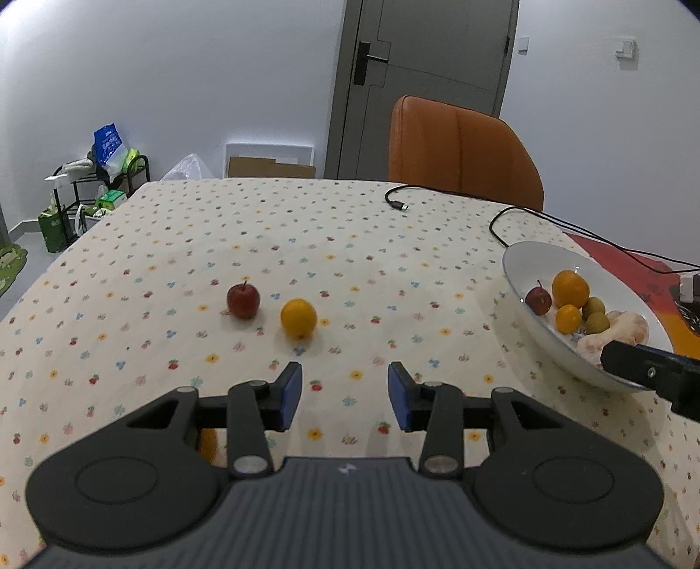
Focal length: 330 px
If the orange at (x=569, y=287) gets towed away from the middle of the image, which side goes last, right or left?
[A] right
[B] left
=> [B]
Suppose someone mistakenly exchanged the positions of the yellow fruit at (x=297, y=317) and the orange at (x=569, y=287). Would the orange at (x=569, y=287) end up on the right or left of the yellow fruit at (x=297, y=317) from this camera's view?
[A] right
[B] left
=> [B]
